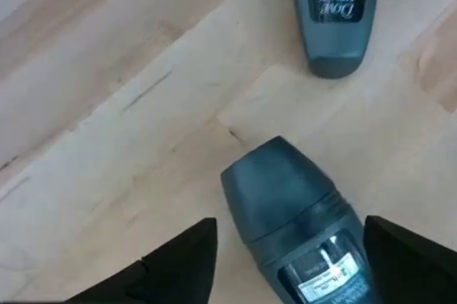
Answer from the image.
To face the dark grey oval deodorant bottle at (336, 20) head-on, the arm should shift in its camera frame up.
Measured against the claw, the dark grey oval deodorant bottle at (336, 20) lies right.
Looking down the gripper's axis, the fingertips are behind the dark grey oval deodorant bottle at (336, 20) by 8 centimeters.
